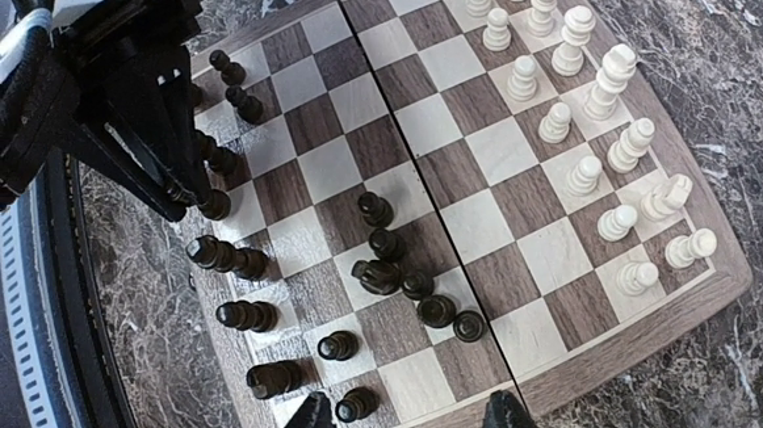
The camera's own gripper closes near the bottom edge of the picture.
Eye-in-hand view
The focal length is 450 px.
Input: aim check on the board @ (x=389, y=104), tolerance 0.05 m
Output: yes
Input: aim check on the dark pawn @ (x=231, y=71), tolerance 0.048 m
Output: no
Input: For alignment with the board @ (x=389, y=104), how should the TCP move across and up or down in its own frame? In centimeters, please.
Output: 1.2 cm to the left and 2.0 cm up
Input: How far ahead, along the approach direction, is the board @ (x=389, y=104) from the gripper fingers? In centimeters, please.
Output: ~18.3 cm
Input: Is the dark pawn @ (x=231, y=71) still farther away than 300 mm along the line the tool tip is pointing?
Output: no
